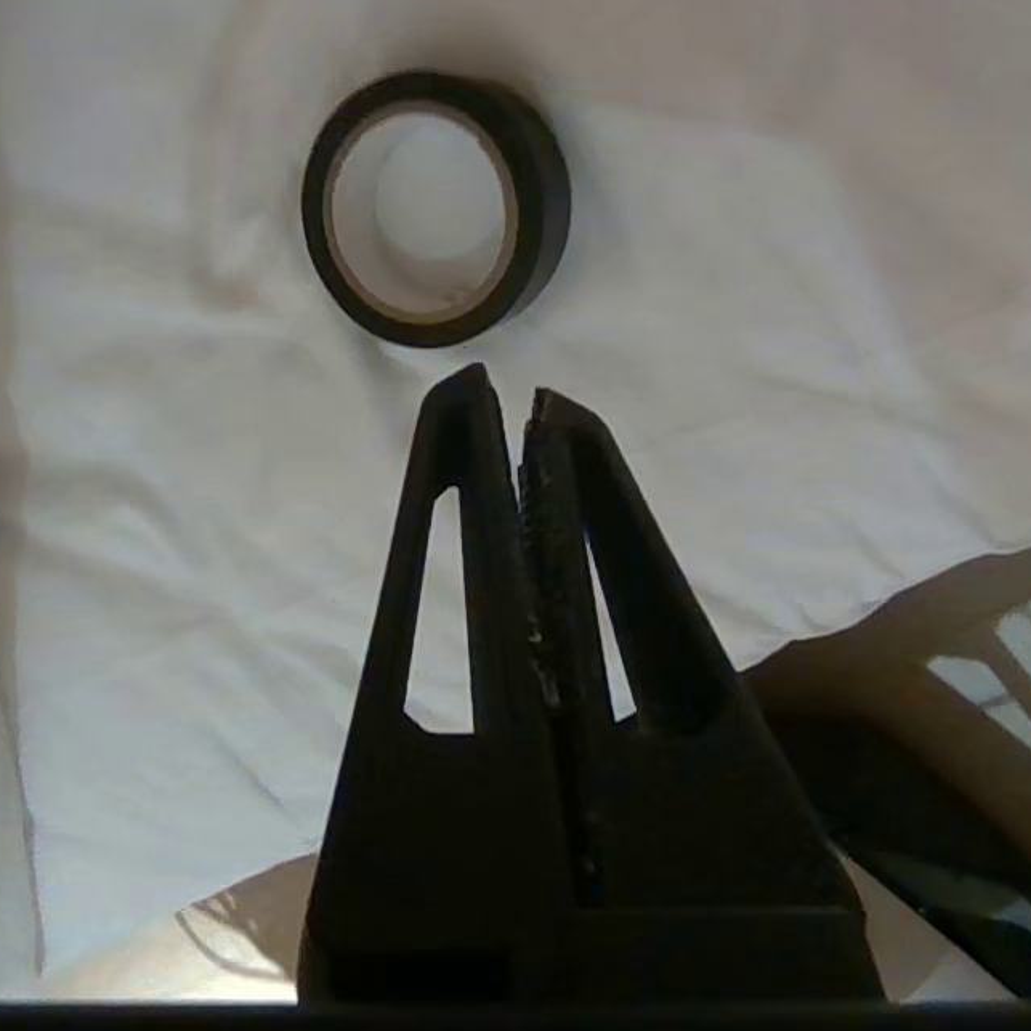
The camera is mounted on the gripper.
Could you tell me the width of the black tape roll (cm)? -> ~6.0 centimeters
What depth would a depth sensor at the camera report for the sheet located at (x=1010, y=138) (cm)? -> ~18.2 centimeters
